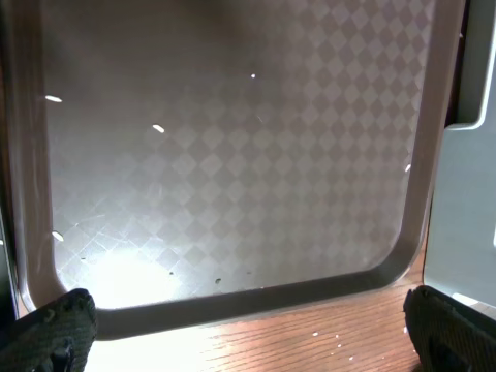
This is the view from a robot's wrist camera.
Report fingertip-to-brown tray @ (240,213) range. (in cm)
The separation between the fingertips and the brown tray measures 13.7 cm.

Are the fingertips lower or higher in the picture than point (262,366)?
In the picture, the fingertips appear higher than point (262,366).

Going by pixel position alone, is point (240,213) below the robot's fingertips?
No.

